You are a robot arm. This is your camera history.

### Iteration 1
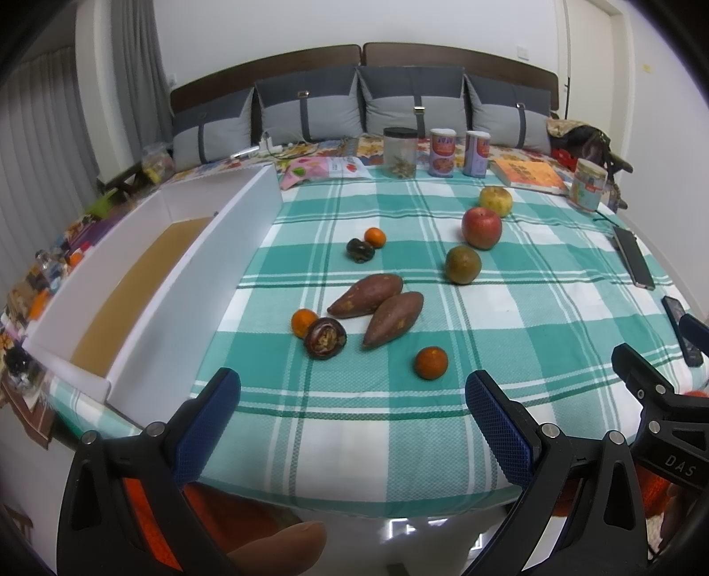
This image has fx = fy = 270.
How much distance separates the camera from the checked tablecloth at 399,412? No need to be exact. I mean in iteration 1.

It's 23 cm away.

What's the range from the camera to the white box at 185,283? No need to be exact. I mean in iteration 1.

25 cm.


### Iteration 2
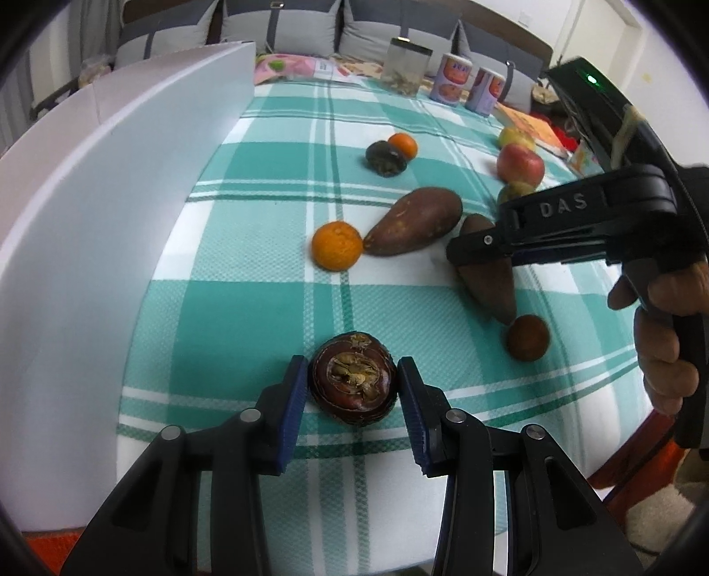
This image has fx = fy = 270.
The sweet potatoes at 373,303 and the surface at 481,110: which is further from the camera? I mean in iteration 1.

The surface at 481,110, by depth.

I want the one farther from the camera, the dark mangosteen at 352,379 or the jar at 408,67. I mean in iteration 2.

Farther: the jar

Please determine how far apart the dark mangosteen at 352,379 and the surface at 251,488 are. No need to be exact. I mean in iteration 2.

Somewhere around 6 cm.

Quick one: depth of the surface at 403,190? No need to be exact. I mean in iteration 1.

The surface at 403,190 sits about 56 cm away.

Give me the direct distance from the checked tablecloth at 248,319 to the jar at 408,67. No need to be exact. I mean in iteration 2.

Looks like 54 cm.

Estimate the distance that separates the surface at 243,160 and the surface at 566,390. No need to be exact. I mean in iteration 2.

Somewhere around 34 cm.

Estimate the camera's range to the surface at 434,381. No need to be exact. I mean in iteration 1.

Somewhere near 25 cm.

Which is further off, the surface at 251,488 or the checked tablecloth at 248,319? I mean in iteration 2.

I think the checked tablecloth at 248,319.

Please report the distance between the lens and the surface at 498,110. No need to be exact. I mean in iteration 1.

About 108 cm.

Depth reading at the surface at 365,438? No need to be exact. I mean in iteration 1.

It's roughly 21 cm from the lens.

